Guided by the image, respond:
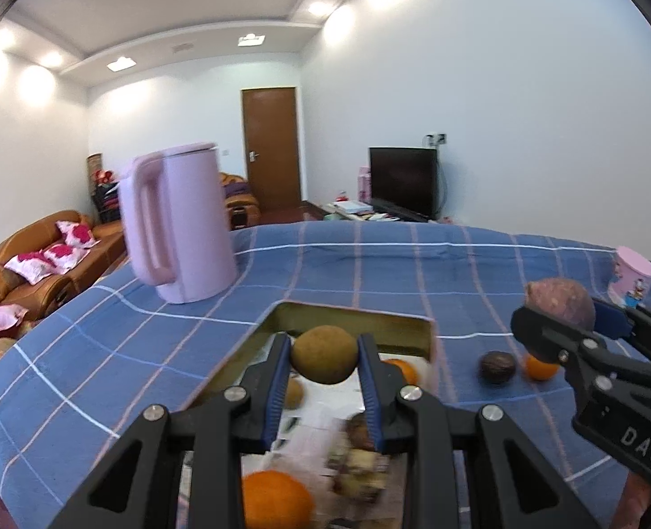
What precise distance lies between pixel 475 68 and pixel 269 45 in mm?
3430

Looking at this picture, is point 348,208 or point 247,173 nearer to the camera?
point 348,208

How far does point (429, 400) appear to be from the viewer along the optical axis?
2.76 inches

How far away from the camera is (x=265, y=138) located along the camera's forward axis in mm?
3875

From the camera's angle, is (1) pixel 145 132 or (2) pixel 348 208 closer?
(2) pixel 348 208

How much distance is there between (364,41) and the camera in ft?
6.32

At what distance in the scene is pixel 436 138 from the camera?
1.52m

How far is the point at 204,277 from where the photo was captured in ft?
1.16

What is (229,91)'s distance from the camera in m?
3.40

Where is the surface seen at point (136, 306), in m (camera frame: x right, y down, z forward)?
(-0.275, 0.060, 0.326)

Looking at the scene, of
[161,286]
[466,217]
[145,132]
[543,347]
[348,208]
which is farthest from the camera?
[145,132]

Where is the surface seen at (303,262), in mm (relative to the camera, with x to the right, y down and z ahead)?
(-34, -3, 418)

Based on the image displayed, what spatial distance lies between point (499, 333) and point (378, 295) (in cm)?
16.2

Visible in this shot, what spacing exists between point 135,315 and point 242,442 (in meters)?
0.35

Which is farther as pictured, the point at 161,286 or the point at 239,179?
the point at 239,179

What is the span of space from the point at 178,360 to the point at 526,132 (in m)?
1.50

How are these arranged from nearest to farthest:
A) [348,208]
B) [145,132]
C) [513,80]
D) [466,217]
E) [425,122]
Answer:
[513,80] < [466,217] < [425,122] < [348,208] < [145,132]

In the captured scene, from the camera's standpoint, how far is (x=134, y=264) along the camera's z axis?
0.26 meters

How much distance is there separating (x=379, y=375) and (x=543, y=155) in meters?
1.38

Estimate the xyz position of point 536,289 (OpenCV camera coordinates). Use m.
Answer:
(0.109, 0.012, 0.110)

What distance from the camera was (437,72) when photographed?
1329 millimetres

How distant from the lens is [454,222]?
5.155 ft

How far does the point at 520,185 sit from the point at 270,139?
3.72m
